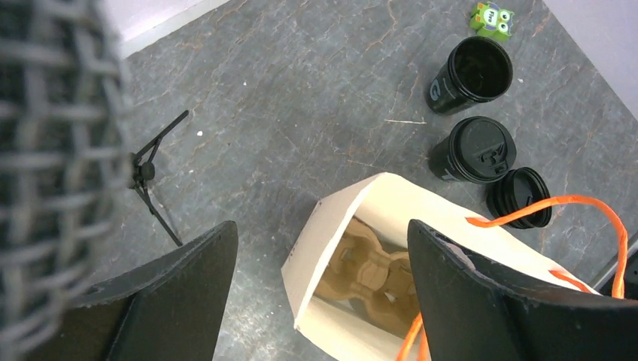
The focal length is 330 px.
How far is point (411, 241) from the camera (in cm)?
13.6
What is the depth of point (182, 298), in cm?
8.9
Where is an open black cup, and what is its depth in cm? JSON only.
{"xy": [474, 75], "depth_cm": 48.5}
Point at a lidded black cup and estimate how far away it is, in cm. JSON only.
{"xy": [474, 150], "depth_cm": 41.4}
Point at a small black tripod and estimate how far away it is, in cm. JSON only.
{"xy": [150, 180], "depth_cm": 42.8}
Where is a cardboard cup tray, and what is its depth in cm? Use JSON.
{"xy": [369, 271], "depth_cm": 40.2}
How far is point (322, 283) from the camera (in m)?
0.401
